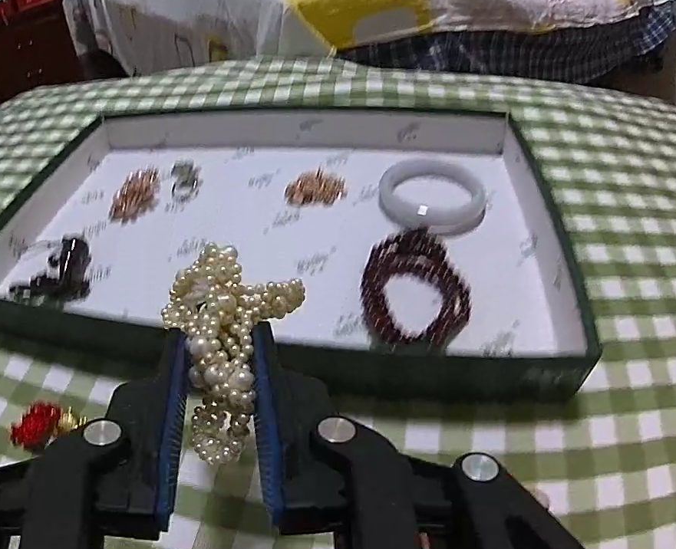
Input: Give me the range from the camera to the tray seen at (547,376). Report lengths in centimeters. Use a full sentence.
Output: The z-distance from the camera to the tray seen at (547,376) is 17.9 centimetres.
Input: For the point at (570,317) and the point at (370,252), which is farther from the camera? Use a full sentence.
Output: Of the point at (570,317) and the point at (370,252), the more distant from the viewpoint is the point at (370,252).
Input: Compare the depth of the point at (466,449) and the point at (341,339); which is closer to the camera? Use a full sentence.
Output: Out of the point at (466,449) and the point at (341,339), closest to the camera is the point at (466,449).
Input: The point at (282,188) is how far from the camera? Report lengths in centimeters. Use a full sentence.
Output: The point at (282,188) lies at roughly 30.9 centimetres from the camera.
